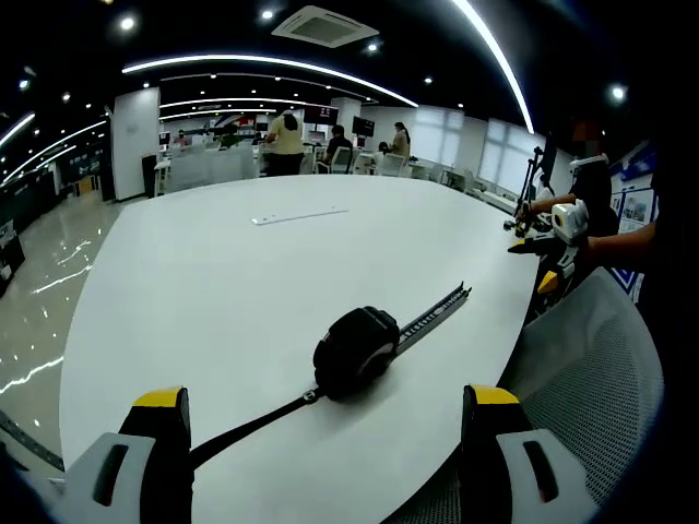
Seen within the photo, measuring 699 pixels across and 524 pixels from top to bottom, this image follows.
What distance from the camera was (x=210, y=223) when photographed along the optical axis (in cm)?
53.4

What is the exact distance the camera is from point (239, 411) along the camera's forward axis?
7.22 inches

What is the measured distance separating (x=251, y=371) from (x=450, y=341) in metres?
0.26

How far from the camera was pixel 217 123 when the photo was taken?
500.8 centimetres

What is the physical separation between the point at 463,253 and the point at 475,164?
5894mm

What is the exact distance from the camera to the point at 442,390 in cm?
22.5

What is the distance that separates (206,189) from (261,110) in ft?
21.71

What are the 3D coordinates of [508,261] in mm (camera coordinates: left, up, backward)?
(-533, 49, -574)

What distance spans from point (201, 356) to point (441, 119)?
714.9 centimetres

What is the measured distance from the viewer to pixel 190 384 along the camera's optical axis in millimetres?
192

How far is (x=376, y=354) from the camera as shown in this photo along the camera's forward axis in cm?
19.1

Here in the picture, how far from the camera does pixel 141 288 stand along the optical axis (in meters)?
0.29

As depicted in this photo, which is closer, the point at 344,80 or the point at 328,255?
the point at 328,255

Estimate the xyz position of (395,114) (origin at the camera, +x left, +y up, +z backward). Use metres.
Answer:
(-1.856, 5.117, -5.769)

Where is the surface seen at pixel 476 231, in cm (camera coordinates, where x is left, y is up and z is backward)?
(-53.0, 17.1, -75.0)

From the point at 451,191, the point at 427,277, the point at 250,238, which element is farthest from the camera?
the point at 451,191

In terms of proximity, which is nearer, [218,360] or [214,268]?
[218,360]

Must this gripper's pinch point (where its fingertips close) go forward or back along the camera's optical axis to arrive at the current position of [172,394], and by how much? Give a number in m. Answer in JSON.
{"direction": "back", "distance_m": 0.044}

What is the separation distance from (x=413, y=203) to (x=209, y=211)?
79.1 centimetres

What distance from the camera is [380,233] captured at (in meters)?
0.58

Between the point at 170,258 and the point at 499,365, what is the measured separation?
60.6 cm

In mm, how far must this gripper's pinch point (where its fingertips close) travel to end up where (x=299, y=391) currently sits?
122

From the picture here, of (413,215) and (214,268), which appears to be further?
(413,215)

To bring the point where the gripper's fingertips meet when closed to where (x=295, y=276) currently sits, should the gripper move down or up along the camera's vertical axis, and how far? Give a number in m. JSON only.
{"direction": "up", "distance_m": 0.059}

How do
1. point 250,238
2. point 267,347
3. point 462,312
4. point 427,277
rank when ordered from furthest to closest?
1. point 250,238
2. point 427,277
3. point 462,312
4. point 267,347

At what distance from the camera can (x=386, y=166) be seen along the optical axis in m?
3.75

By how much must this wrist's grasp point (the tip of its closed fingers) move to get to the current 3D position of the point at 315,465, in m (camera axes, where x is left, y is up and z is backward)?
(0.022, -0.104, -0.035)
